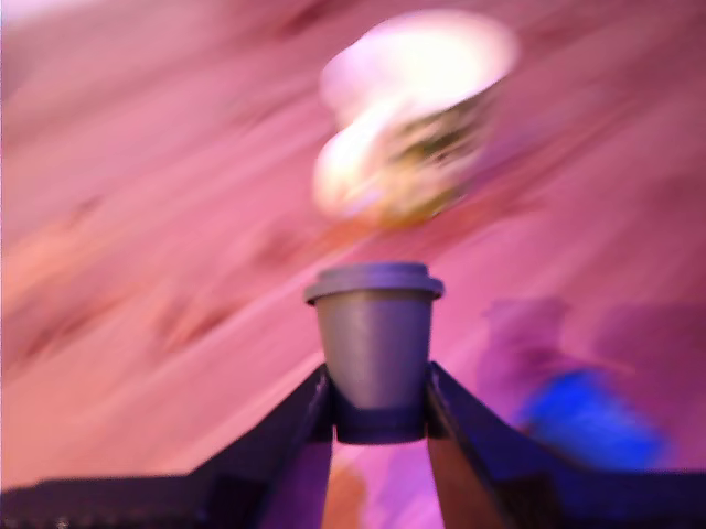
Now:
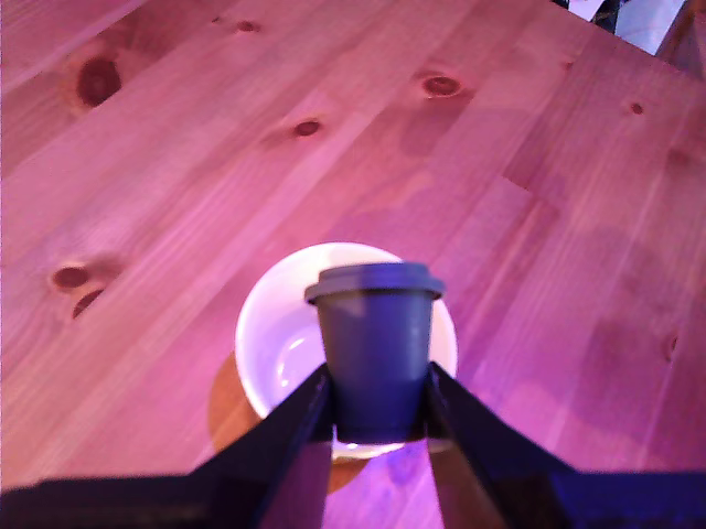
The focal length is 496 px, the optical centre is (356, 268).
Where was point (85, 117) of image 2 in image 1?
[276, 47]
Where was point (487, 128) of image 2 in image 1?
[577, 57]
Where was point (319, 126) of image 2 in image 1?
hidden
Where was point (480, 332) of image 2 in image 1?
[538, 168]
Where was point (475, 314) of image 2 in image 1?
[537, 158]
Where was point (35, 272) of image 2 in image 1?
[226, 112]
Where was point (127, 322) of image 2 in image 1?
[273, 138]
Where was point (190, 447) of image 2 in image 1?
[294, 200]
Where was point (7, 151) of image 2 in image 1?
[226, 60]
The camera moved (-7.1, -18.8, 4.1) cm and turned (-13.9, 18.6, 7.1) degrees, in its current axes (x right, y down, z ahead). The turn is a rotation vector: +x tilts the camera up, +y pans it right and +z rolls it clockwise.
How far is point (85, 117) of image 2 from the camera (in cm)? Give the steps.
In image 1: (276, 47)
Lens distortion: small
With the camera's turn undone = (276, 47) rotated by (13.9, -18.6, -7.1) degrees = (17, -138)
Disparity in y = -138 - 117 = -255 px
Pixels from centre = -138 - 268 = -406 px
Depth = (focal length × move down - pixels from centre × move ahead) / disparity = (496 × (-18.8) - (-406) × 4.1) / (-255) = (-9324.8 - (-1664.6)) / (-255) = -7660.2 / (-255) = 30.0 cm
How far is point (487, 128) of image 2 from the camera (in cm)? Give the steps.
In image 1: (577, 57)
Lens distortion: small
With the camera's turn undone = (577, 57) rotated by (13.9, -18.6, -7.1) degrees = (385, -98)
Disparity in y = -98 - 128 = -226 px
Pixels from centre = -98 - 268 = -366 px
Depth = (focal length × move down - pixels from centre × move ahead) / disparity = (496 × (-18.8) - (-366) × 4.1) / (-226) = (-9324.8 - (-1500.6)) / (-226) = -7824.2 / (-226) = 34.6 cm
